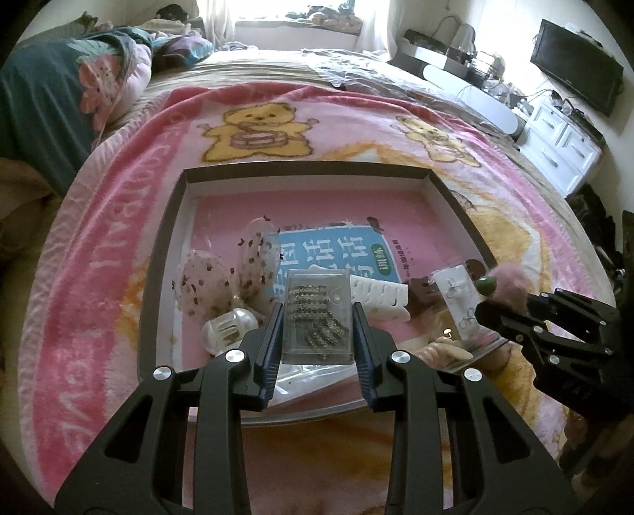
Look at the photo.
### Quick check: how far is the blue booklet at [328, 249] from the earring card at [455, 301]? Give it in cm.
Roughly 12.2 centimetres.

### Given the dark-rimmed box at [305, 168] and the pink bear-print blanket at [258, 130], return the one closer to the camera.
the dark-rimmed box

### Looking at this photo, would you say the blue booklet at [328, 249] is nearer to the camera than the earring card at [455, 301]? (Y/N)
N.

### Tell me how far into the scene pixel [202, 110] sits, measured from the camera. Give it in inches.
15.1 inches.

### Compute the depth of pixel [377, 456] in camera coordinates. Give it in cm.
Around 12.1 centimetres.

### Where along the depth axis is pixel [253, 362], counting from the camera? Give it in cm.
Roughly 7.9 centimetres.

